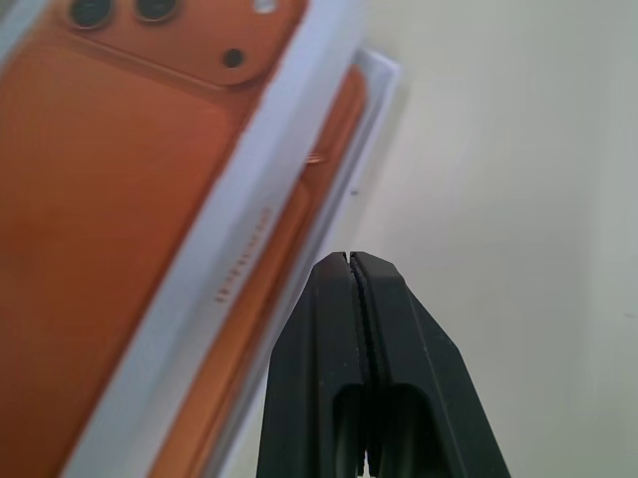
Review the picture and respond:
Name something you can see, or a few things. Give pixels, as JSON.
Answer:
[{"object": "white box", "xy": [372, 95]}, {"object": "orange phone", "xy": [317, 188]}]

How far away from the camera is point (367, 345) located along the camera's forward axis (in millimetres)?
67

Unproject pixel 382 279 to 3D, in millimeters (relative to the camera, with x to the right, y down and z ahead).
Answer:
(13, 8, 76)

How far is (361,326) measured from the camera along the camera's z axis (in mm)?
70

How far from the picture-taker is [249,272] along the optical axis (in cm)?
11.0

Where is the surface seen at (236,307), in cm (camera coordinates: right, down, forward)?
(-2.2, 2.0, 11.3)

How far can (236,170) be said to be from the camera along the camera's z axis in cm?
9.7

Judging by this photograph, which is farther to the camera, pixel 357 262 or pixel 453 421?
pixel 357 262

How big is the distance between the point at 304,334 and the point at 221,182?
0.046m

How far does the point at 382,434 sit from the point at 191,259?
57 mm

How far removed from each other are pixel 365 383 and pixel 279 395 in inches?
0.52

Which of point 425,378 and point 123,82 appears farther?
point 123,82

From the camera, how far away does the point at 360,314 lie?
0.072 metres

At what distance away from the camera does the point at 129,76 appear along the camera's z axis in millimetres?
101

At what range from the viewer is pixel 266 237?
11.2 centimetres

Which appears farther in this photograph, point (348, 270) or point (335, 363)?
point (348, 270)

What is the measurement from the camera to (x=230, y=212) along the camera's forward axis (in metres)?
0.097
